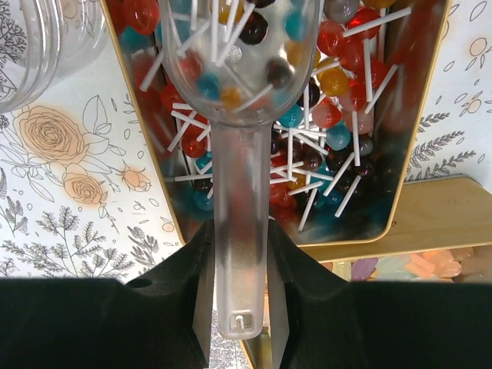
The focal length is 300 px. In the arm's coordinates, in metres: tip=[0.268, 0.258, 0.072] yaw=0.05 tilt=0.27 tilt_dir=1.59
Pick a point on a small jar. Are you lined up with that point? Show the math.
Small jar: at (50, 38)
Going straight down, the gripper lands at: (243, 226)
Error right in the image ≈ -0.098 m
Error up in the image ≈ 0.077 m
Image right, in the arm's axes = (cos(yaw), sin(yaw)) = (cos(0.05), sin(0.05)) = (0.999, 0.050)
Image up, in the arm's axes = (-sin(yaw), cos(yaw)) = (-0.050, 0.999)
Move = error right × image right + error up × image up = -0.098 × (0.999, 0.050) + 0.077 × (-0.050, 0.999) = (-0.102, 0.072) m
New position = tip + move = (0.268, 0.258) + (-0.102, 0.072) = (0.166, 0.330) m
Length of the move = √((-0.102)² + 0.072²) = 0.125 m
Lined up (within 0.02 m)? 0.125 ≥ 0.02, so no
